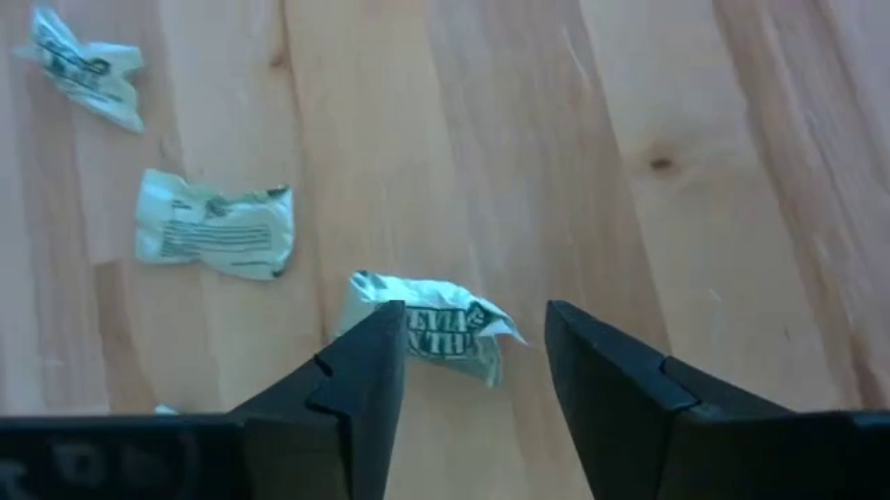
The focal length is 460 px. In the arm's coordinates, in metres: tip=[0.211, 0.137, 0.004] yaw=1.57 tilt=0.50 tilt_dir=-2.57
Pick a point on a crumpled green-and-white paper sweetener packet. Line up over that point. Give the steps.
Crumpled green-and-white paper sweetener packet: pixel (434, 334)
Where the gripper would land: (494, 320)
Error right in the picture ~ -0.016 m
Error up in the picture ~ -0.004 m
Picture right, in the arm's axes = (cos(yaw), sin(yaw)) = (cos(1.57), sin(1.57)) = (0.001, 1.000)
Picture up, in the arm's axes = (-sin(yaw), cos(yaw)) = (-1.000, 0.001)
Move = error right * picture right + error up * picture up = -0.016 * (0.001, 1.000) + (-0.004) * (-1.000, 0.001) = (0.004, -0.016) m
Target = tip + move = (0.211, 0.137) + (0.004, -0.016) = (0.215, 0.121) m
Distance to move = sqrt(0.004**2 + (-0.016)**2) = 0.016 m
Lined up before the move (within 0.02 m)? 0.016 < 0.02, so yes
